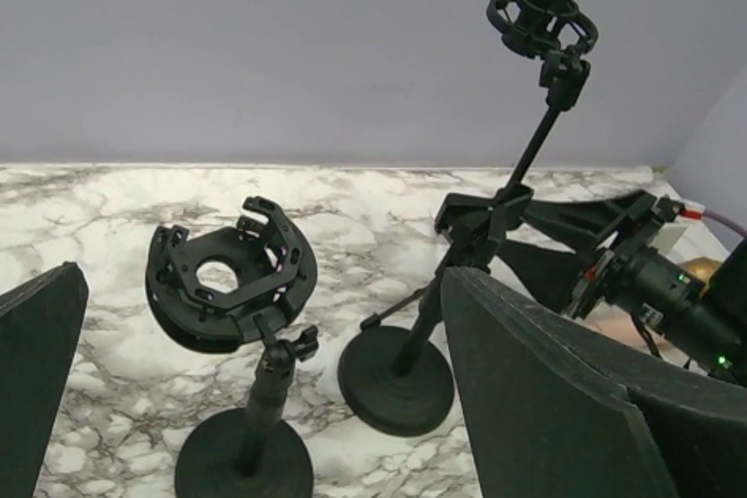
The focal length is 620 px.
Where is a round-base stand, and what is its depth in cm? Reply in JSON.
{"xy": [403, 405], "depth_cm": 54.8}
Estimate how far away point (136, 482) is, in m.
0.474
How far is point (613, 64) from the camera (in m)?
0.775
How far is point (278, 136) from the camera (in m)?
0.755
